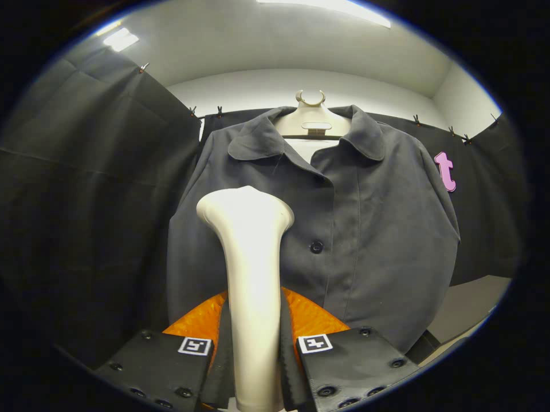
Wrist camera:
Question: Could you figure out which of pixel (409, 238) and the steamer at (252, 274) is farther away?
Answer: pixel (409, 238)

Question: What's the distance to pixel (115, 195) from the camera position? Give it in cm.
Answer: around 51.6 cm

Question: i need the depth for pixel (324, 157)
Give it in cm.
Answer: around 26.5 cm

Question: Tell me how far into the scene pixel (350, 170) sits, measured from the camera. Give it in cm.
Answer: around 25.2 cm

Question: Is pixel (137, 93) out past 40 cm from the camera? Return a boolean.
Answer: true

